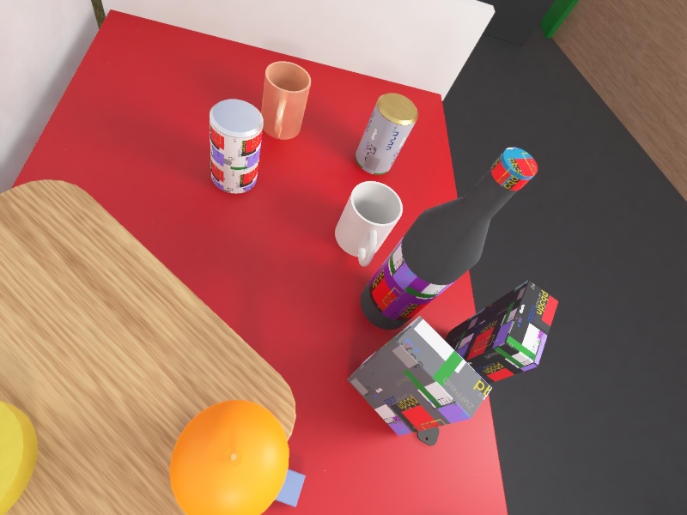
d(the mug at (373, 209), the box at (506, 333)): 28.2 cm
the box at (506, 333) distance from viewpoint: 38.6 cm
point (627, 245) depth: 183.5 cm
depth to point (369, 377): 44.1 cm
the mug at (373, 209) distance from lens: 59.7 cm
range point (627, 245) to point (369, 377): 191.2 cm
depth reading for point (211, 9): 69.8 cm
point (20, 372)–point (574, 350) distance: 164.3 cm
